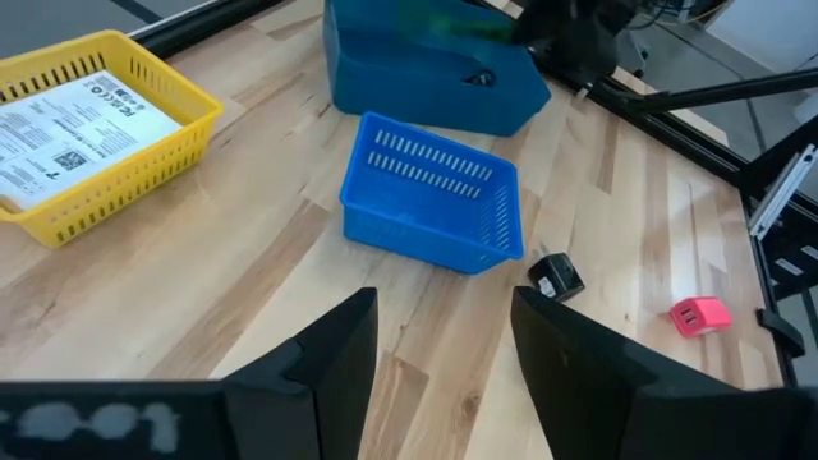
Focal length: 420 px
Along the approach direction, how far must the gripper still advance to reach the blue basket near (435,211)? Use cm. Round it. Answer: 29 cm
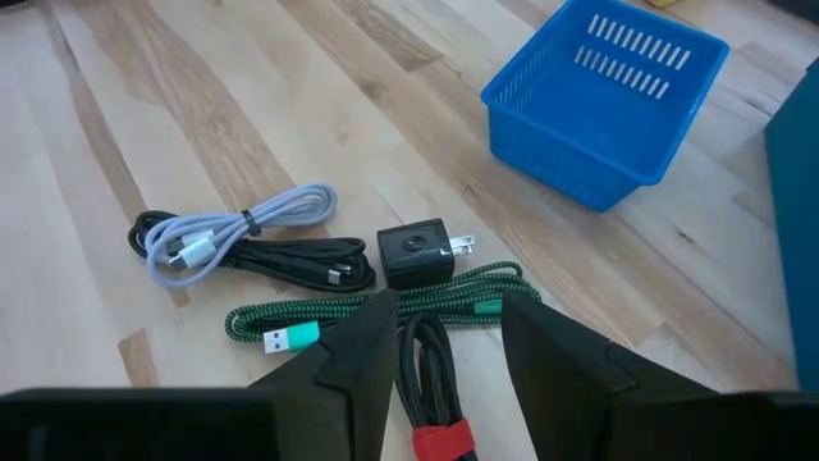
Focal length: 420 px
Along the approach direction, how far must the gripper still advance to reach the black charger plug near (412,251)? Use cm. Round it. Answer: 12 cm
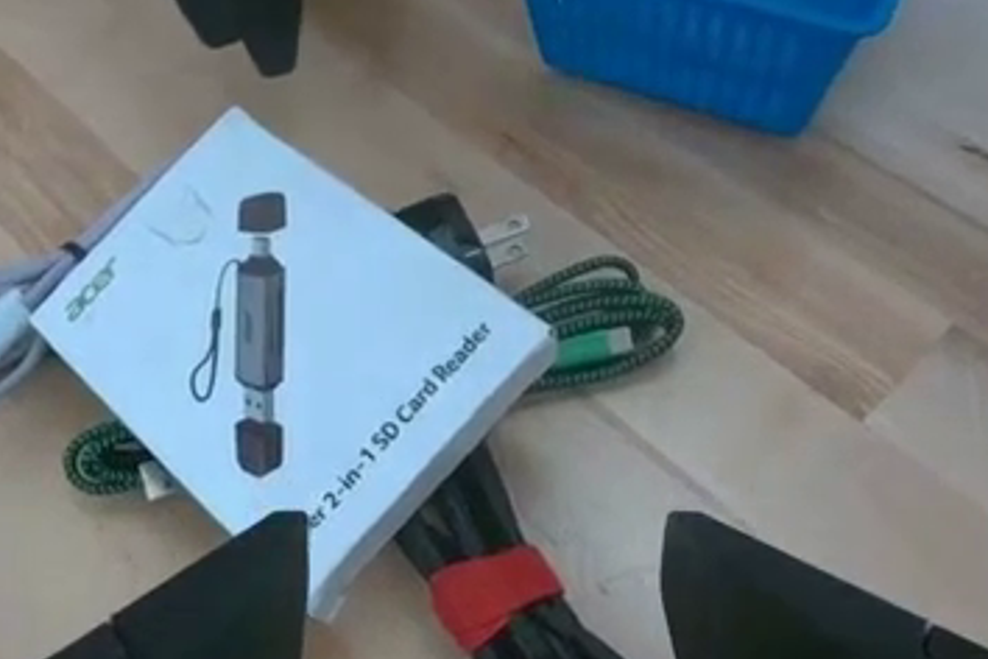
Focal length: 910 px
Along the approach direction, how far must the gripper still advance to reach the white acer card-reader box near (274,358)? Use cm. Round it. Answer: 11 cm
